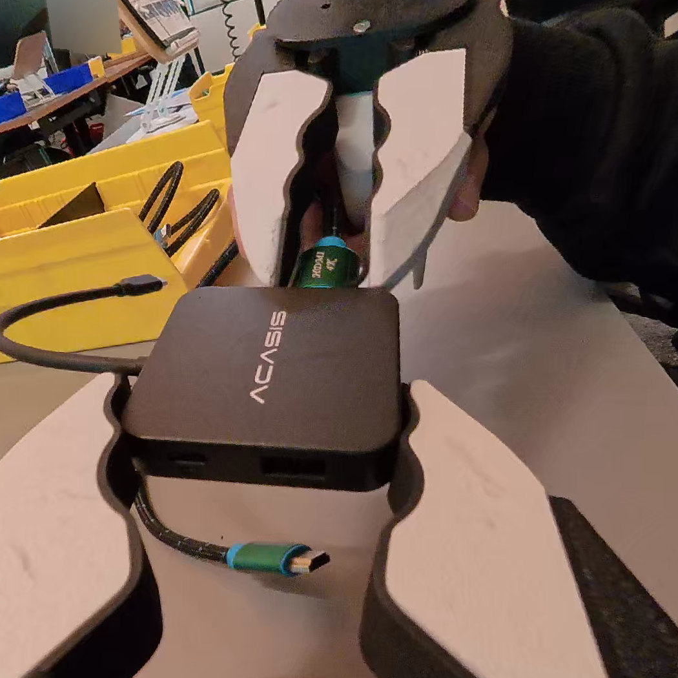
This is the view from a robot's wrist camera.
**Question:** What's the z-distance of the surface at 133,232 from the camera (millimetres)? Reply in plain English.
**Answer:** About 336 millimeters from the camera.

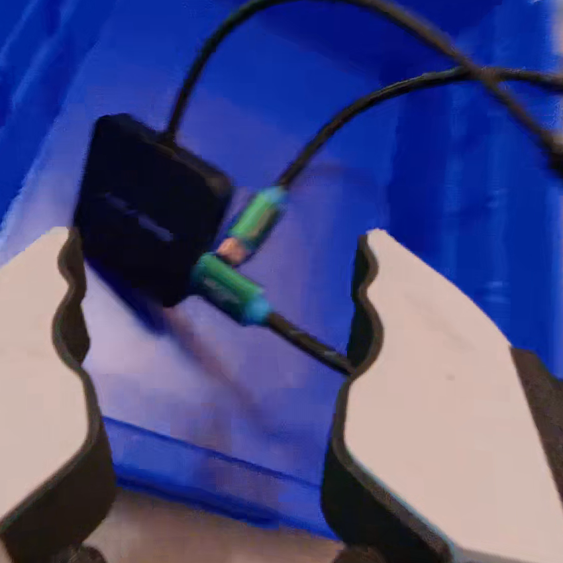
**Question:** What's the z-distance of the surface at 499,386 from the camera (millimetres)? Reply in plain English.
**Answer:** About 86 millimeters from the camera.

